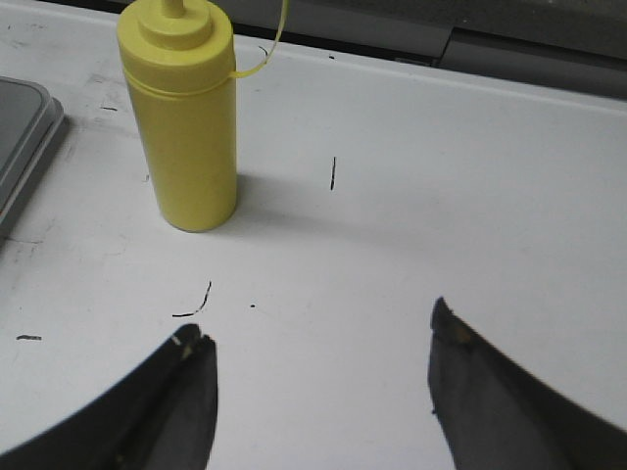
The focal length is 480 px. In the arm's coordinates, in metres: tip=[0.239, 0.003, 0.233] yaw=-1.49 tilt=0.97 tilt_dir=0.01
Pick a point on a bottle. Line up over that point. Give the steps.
Bottle: at (177, 54)
Spot straight below the gripper: below the picture
Error right in the picture ≈ -0.066 m
Error up in the picture ≈ 0.174 m
Picture right, in the arm's axes = (cos(yaw), sin(yaw)) = (cos(-1.49), sin(-1.49)) = (0.081, -0.997)
Picture up, in the arm's axes = (-sin(yaw), cos(yaw)) = (0.997, 0.081)
Move = error right × picture right + error up × picture up = -0.066 × (0.081, -0.997) + 0.174 × (0.997, 0.081) = (0.168, 0.080) m
New position = tip + move = (0.239, 0.003) + (0.168, 0.080) = (0.407, 0.083) m
Length of the move = √(0.168² + 0.080²) = 0.186 m
Lined up before moving (within 0.02 m)? 0.186 ≥ 0.02, so no
